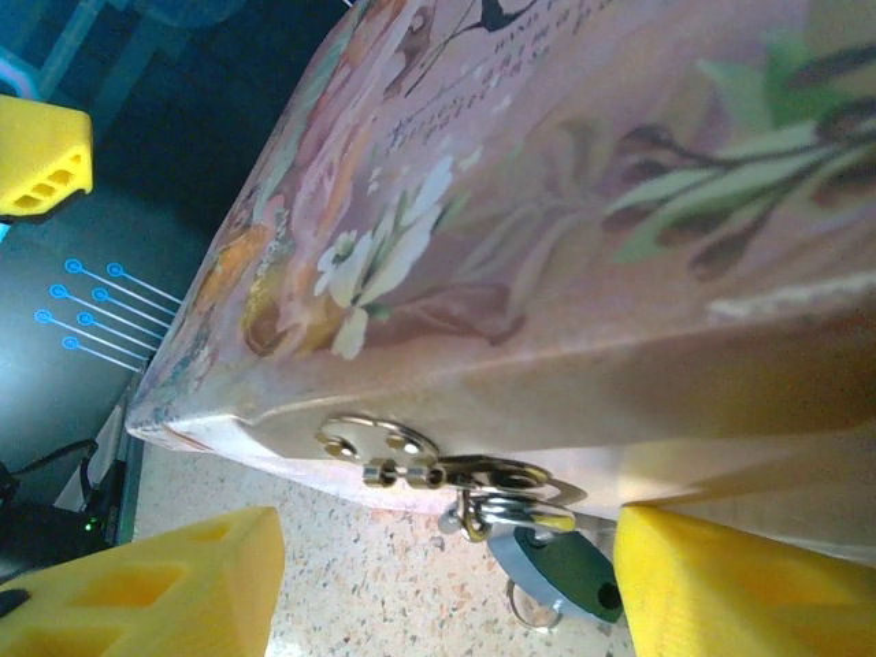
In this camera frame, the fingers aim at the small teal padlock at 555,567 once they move down.
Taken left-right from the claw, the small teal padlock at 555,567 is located 0.8 in right.
